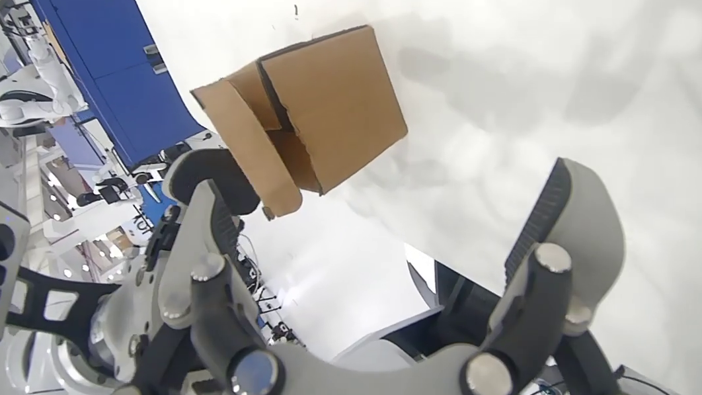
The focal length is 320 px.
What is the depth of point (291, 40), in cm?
26.4
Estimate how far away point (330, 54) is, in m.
0.177
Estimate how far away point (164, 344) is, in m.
0.071
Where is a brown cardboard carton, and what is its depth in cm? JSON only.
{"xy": [307, 114], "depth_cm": 16.9}
